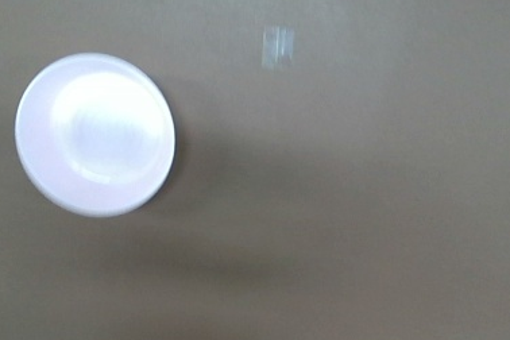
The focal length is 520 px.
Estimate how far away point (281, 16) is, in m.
0.41
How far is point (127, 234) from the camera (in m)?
0.47
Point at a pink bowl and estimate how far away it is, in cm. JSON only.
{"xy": [95, 135], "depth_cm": 43.2}
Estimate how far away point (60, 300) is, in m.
0.48
